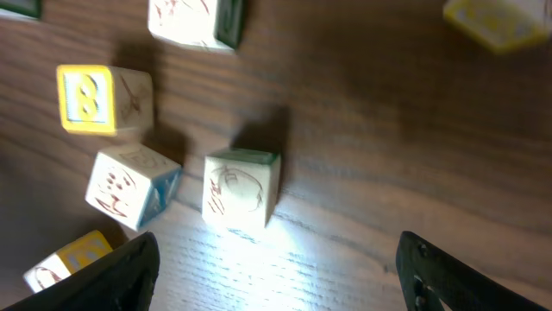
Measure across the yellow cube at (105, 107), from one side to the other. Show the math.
Physical size ≈ 3.1 cm
Edge pixels: (105, 66), (105, 135)
Size in the image = 135 − 66 = 69 px
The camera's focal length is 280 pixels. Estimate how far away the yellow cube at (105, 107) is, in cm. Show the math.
Depth = focal length × physical size / size in the image = 280 × 3.1 / 69 = 12.6 cm
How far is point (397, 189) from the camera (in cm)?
13.8
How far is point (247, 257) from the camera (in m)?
0.160
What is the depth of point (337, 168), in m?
0.142
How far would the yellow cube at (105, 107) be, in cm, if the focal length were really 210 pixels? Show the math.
Depth = focal length × physical size / size in the image = 210 × 3.1 / 69 = 9.4 cm
